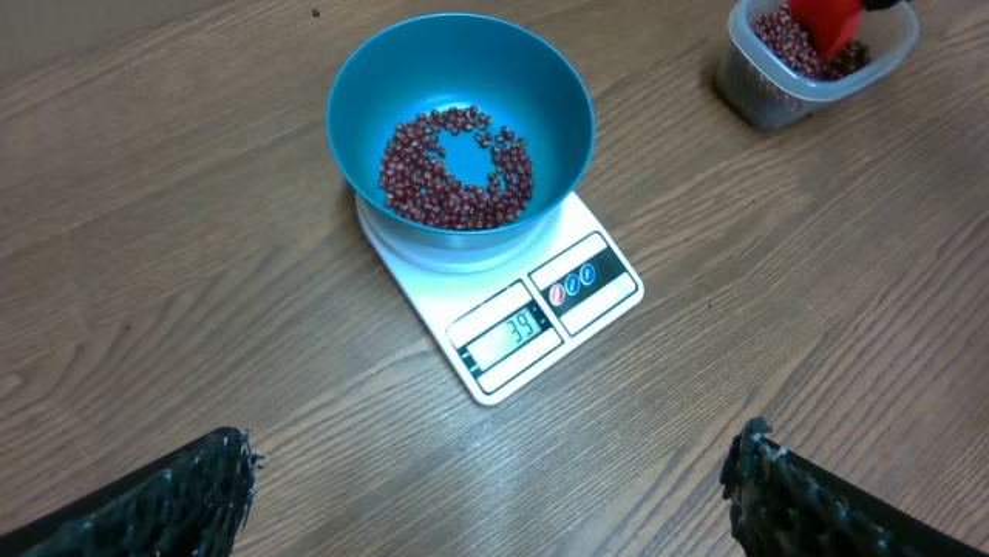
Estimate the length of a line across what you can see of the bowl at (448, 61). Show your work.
True span ≈ 16.1 cm
Edges: (373, 37), (548, 212)
Span in pixels = √((548 - 373)² + (212 - 37)²) = 247 px
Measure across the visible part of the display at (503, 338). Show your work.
True span ≈ 5.0 cm
Edges: (475, 358), (534, 318)
Span in pixels = √((534 - 475)² + (358 - 318)²) = 71 px
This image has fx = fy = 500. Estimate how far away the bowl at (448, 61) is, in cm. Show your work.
Depth = focal length × true span / span in pixels = 500 × 16.1 / 247 = 32.6 cm
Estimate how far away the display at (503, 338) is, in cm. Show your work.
Depth = focal length × true span / span in pixels = 500 × 5.0 / 71 = 35.2 cm
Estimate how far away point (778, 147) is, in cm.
45.8
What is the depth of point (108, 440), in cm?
31.9
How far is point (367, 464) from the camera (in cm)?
32.8
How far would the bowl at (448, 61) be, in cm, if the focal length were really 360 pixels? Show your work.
Depth = focal length × true span / span in pixels = 360 × 16.1 / 247 = 23.5 cm
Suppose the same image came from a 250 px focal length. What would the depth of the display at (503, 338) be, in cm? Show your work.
Depth = focal length × true span / span in pixels = 250 × 5.0 / 71 = 17.6 cm
